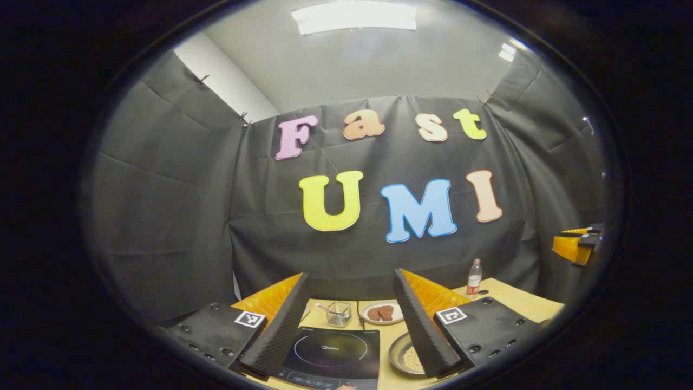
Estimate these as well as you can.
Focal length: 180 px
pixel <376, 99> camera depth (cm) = 105.9
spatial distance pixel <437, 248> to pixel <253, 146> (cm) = 140.4
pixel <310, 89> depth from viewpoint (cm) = 220.9
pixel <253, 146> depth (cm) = 110.8
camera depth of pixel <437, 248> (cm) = 73.8
